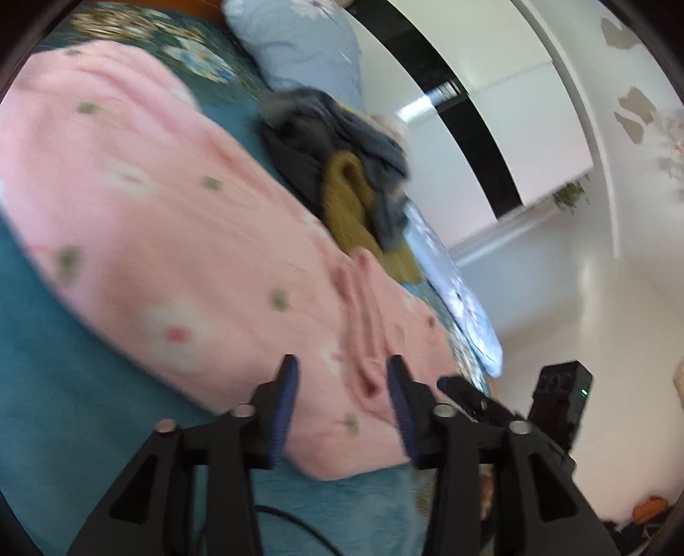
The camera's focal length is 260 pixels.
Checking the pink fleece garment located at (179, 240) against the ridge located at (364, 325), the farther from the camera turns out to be the ridge.
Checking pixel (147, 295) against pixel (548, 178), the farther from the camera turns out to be pixel (548, 178).
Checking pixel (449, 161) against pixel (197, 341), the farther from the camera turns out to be pixel (449, 161).
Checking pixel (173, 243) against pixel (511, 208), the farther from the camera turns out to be pixel (511, 208).
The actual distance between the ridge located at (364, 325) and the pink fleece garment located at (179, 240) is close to 17.3 cm.
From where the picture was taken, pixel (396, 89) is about 135.1 cm away.
